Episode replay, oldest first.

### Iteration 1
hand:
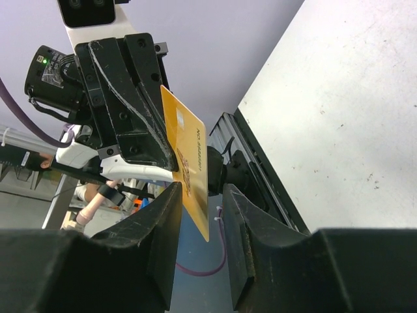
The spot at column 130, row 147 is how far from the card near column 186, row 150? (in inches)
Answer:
3.1
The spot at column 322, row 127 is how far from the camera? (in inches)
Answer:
16.7

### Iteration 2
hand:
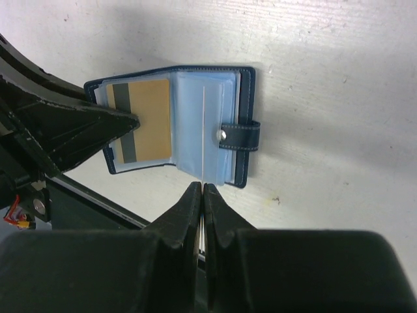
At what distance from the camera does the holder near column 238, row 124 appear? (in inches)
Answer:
8.3
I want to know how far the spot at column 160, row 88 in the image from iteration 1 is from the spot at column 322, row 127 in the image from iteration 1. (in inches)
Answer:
12.8
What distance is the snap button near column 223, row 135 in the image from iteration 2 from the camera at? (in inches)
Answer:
8.4
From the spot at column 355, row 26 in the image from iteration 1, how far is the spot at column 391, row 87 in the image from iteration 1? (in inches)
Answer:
6.2
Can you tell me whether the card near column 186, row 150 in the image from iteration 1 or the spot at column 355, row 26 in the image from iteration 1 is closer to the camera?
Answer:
card near column 186, row 150 in the image from iteration 1
